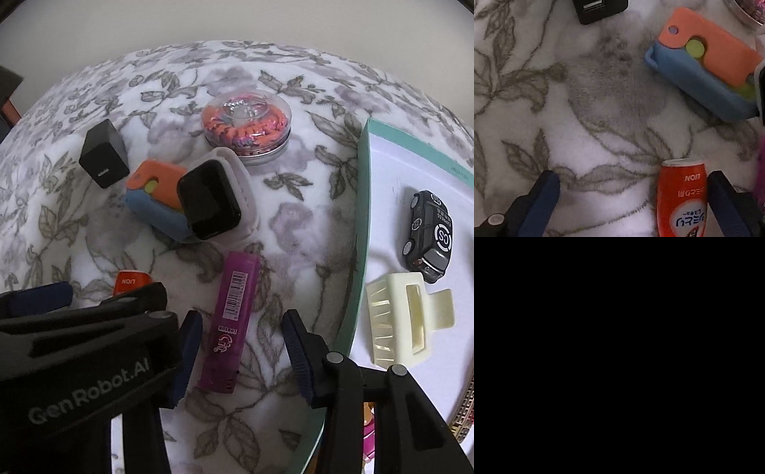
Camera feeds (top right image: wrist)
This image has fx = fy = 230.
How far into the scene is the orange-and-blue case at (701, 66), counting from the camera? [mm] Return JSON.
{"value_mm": 110}
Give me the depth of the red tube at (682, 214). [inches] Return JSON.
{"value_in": 4.0}
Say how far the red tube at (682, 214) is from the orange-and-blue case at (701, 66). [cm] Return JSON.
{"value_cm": 7.6}
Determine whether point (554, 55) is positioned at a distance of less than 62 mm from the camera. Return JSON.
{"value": false}
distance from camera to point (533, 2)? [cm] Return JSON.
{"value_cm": 13.0}
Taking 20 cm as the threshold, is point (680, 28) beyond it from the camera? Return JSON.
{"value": false}
